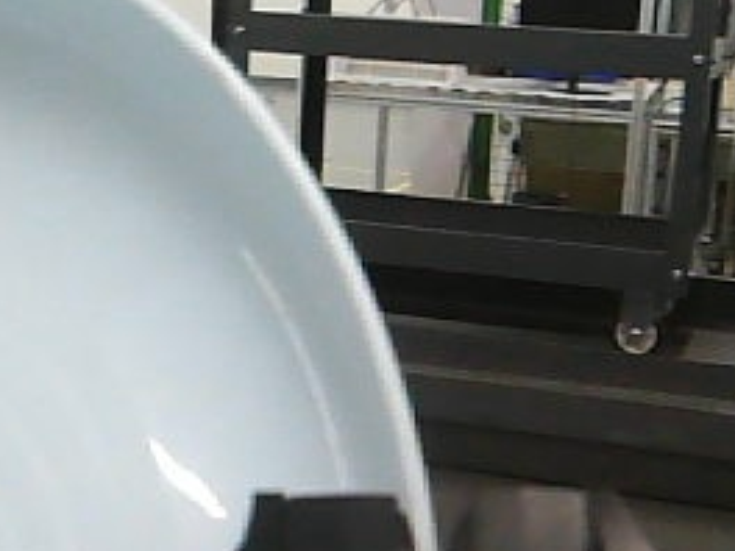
Q: How far off is the point at (249,126) from whoever took this picture? Give it in metres. Number only.
A: 0.151
Q: For the log: distance between the point at (382,407) and the point at (318,513)? Give it in metres. Number only.
A: 0.033
Q: Say the depth of the point at (104,146). Give it in metres. Number only.
A: 0.172
